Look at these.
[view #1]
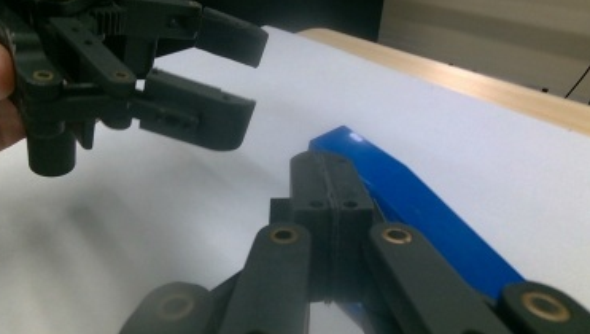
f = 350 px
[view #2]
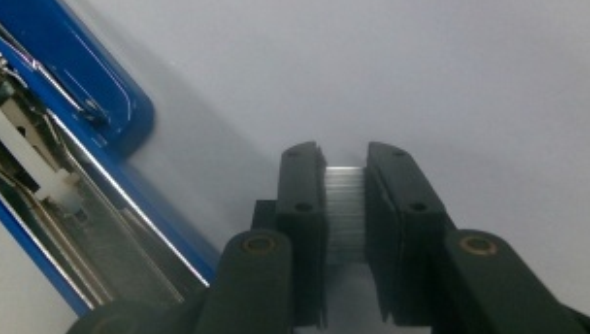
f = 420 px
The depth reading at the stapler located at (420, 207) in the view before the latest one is 14 cm.
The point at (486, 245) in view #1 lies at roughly 13 cm from the camera.
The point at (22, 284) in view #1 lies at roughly 18 cm from the camera.
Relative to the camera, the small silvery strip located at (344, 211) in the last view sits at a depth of 9 cm.
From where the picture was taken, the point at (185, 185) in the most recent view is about 12 cm away.
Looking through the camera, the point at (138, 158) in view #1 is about 26 cm away.
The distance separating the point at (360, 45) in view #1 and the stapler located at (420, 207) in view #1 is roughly 40 cm.
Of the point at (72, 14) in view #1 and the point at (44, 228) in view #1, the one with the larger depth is the point at (44, 228) in view #1.
